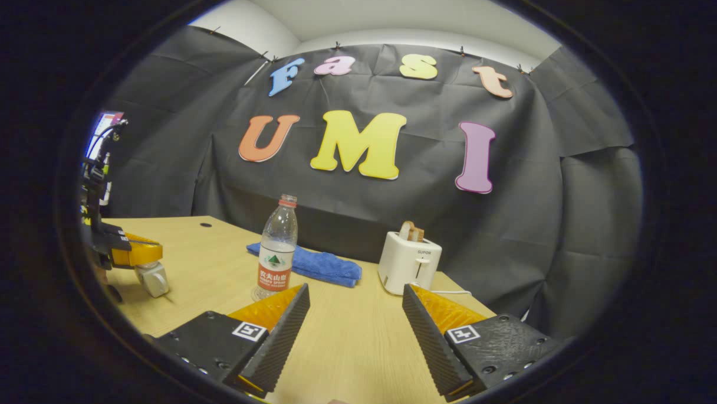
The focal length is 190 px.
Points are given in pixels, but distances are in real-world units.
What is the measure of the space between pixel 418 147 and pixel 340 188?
0.346m

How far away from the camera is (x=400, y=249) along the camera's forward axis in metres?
0.451

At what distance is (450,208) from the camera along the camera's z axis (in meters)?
0.620

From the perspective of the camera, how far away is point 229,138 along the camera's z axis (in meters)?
0.875

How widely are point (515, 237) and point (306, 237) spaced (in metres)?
0.845

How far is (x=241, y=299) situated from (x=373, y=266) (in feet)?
1.688

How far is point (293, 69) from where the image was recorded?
0.911 metres

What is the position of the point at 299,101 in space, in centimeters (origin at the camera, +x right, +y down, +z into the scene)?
(-31.6, -61.1, 84.5)

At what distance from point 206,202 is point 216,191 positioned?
147mm

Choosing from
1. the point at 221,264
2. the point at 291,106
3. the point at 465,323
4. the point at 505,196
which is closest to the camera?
the point at 465,323

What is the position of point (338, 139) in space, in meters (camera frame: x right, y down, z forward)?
(-0.085, -0.296, 0.745)

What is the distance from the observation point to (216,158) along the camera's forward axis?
0.878 m

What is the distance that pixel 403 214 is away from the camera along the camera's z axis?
66.3 centimetres

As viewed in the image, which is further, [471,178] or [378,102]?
[378,102]

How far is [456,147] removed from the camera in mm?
602

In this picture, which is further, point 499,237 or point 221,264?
point 499,237

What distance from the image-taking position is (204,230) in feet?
1.847

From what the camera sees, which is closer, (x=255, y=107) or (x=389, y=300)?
(x=389, y=300)

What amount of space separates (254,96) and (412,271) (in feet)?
4.569

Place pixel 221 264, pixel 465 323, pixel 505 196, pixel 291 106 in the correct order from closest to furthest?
pixel 465 323
pixel 221 264
pixel 505 196
pixel 291 106

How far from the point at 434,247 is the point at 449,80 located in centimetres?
86.1

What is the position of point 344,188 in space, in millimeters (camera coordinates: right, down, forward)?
(-53, -60, 718)

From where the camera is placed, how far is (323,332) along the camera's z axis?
0.784ft
